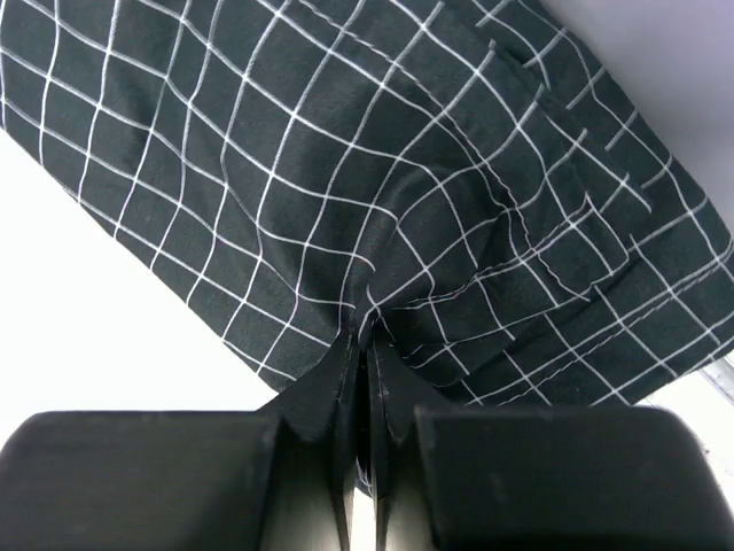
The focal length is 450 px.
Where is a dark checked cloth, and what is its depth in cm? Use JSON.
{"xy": [429, 172], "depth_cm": 13.2}
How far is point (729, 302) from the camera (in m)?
0.136
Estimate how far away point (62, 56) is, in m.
0.151
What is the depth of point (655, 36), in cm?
12.8
